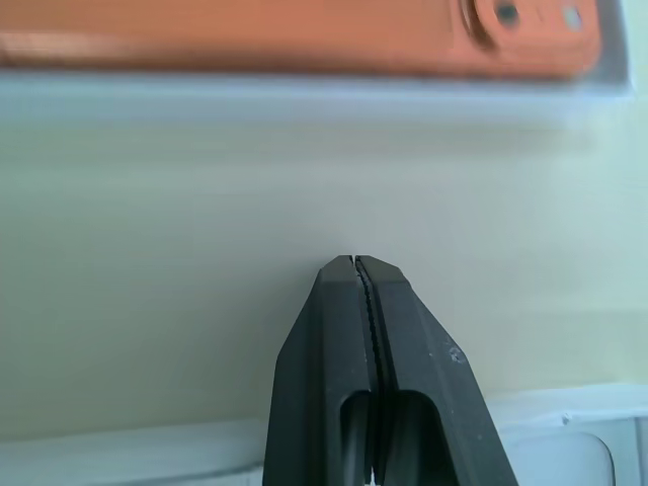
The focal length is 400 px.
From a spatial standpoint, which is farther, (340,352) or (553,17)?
(553,17)

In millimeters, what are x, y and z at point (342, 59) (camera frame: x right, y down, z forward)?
(5, -40, 86)

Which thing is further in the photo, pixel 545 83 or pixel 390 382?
pixel 545 83

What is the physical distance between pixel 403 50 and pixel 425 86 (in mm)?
11

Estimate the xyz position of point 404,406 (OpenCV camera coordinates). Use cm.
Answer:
(1.3, 2.4, 5.9)

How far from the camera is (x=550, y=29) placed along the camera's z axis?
95mm

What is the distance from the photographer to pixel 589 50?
10.0 centimetres

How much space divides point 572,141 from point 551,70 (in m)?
0.023

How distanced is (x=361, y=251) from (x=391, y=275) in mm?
23

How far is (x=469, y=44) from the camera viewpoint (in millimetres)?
92

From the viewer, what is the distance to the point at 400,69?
0.090 meters

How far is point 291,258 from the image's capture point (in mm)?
98

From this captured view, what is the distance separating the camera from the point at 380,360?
0.064 metres

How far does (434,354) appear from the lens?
0.064 metres

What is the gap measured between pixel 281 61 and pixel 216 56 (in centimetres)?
1.4

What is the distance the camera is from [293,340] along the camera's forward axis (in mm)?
68
